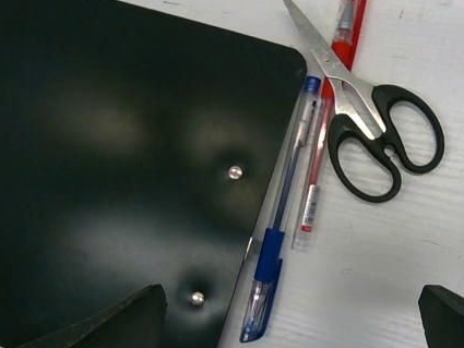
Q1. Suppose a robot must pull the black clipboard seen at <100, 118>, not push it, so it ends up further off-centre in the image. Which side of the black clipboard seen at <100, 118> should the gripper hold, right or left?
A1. left

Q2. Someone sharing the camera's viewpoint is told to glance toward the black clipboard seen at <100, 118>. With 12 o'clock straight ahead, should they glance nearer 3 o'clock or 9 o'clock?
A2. 9 o'clock

